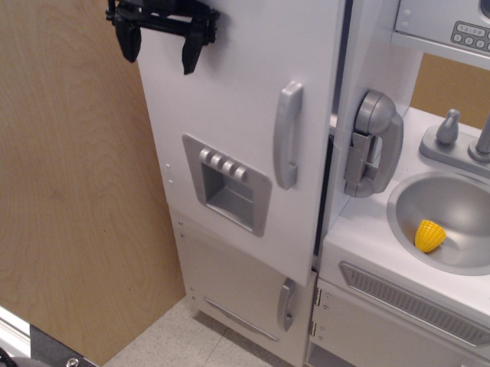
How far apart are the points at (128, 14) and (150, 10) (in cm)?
3.0
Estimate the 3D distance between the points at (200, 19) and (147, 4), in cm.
4.7
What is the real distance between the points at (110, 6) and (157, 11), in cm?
5.1
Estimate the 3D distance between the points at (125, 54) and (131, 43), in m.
0.015
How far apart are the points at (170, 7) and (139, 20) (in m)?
0.040
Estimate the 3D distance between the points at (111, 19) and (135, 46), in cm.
3.5
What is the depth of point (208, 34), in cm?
42.4
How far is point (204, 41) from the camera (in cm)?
43.1
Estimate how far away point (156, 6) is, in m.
0.403
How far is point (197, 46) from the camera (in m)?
0.425
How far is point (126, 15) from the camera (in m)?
0.421
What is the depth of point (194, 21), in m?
0.420
